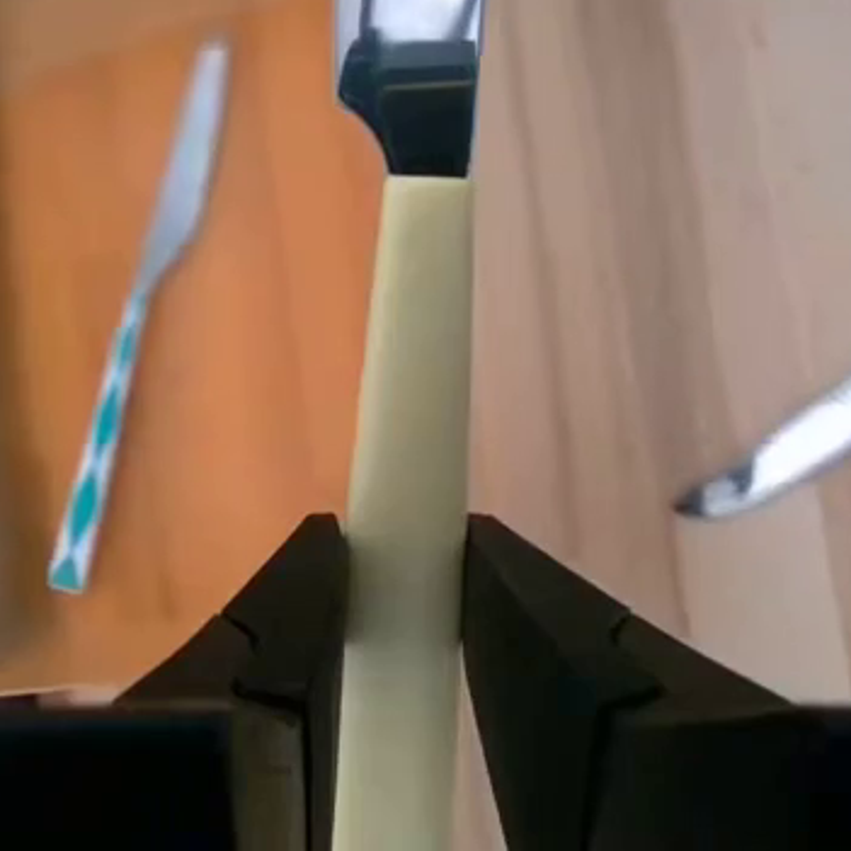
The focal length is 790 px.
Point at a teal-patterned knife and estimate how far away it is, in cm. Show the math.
Pixel: (187, 180)
Opposite edges: (62, 590), (225, 47)
Span in the image = √((225 - 62)² + (590 - 47)²) = 567 px
Physical span ≈ 22.3 cm
Depth = focal length × physical span / span in the image = 790 × 22.3 / 567 = 31.1 cm
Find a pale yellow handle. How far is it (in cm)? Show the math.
Pixel: (413, 398)
Opposite edges: (348, 512), (464, 518)
Span in the image = √((464 - 348)² + (518 - 512)²) = 116 px
Physical span ≈ 1.4 cm
Depth = focal length × physical span / span in the image = 790 × 1.4 / 116 = 9.5 cm
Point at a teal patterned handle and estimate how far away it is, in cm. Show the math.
Pixel: (95, 466)
Opposite edges: (63, 590), (146, 286)
Span in the image = √((146 - 63)² + (590 - 286)²) = 315 px
Physical span ≈ 12.4 cm
Depth = focal length × physical span / span in the image = 790 × 12.4 / 315 = 31.1 cm
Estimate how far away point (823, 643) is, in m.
0.237
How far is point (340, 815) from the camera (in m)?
0.092
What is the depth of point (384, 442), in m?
0.094
